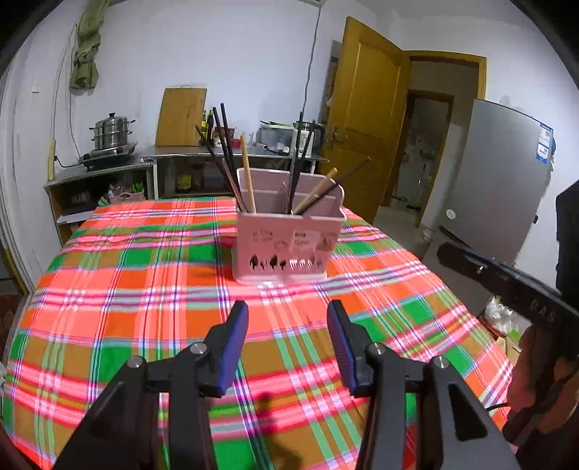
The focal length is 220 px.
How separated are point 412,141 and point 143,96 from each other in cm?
375.7

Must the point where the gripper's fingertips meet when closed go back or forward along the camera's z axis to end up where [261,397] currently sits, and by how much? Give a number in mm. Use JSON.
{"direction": "forward", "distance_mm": 45}

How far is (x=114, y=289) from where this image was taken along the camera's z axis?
0.236 m

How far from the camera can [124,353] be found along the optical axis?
0.171 m

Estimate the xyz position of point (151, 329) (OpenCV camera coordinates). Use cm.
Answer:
(-15.4, 9.2, 20.7)

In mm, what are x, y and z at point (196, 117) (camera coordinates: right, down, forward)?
(-615, -897, 1243)

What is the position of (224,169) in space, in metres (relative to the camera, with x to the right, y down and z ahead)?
(-0.071, -0.091, 0.239)

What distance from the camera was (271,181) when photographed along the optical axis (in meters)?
0.329

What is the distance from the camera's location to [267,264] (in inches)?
12.06

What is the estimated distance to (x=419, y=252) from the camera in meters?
2.101

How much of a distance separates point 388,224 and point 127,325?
2885 millimetres

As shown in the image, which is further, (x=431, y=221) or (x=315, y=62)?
(x=431, y=221)

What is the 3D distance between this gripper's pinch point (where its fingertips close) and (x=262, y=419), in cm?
12.4

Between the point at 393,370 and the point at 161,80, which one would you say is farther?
the point at 161,80

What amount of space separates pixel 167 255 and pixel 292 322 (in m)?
0.220

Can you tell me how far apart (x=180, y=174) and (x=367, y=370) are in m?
1.594

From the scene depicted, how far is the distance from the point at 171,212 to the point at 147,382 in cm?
49.6

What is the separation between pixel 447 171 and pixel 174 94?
9.890ft

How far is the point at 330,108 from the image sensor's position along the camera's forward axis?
4.463ft

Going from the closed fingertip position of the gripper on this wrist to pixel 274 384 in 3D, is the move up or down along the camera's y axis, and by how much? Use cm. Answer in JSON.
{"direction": "down", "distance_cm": 9.9}

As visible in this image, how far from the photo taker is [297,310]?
282 millimetres

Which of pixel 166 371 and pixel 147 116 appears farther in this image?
pixel 147 116

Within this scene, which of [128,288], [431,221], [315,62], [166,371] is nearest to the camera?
[166,371]

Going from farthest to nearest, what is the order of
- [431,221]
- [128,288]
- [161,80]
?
[431,221]
[161,80]
[128,288]

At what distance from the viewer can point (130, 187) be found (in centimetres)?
99.2

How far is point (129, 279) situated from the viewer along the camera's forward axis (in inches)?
10.20

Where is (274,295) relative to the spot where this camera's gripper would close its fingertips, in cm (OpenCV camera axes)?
(-1.7, 3.0, 16.7)
